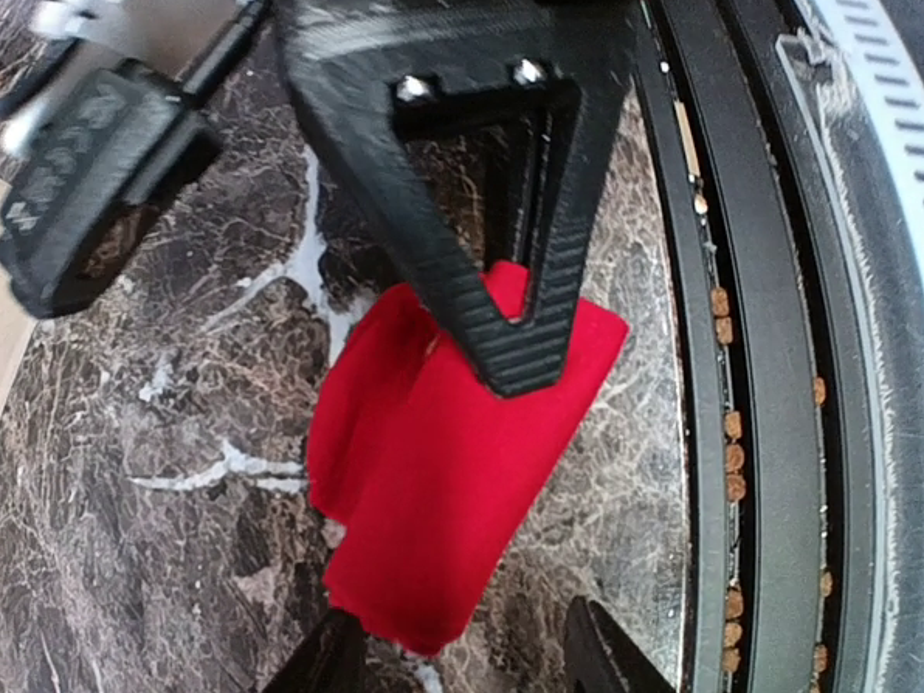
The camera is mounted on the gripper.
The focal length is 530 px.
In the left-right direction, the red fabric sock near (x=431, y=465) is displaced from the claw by 0.6 cm to the left.
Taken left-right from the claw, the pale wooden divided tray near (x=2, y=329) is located 19.6 cm to the left.
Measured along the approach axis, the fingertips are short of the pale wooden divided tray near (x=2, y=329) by 9.9 cm.
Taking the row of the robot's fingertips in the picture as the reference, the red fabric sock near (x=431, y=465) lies above it.
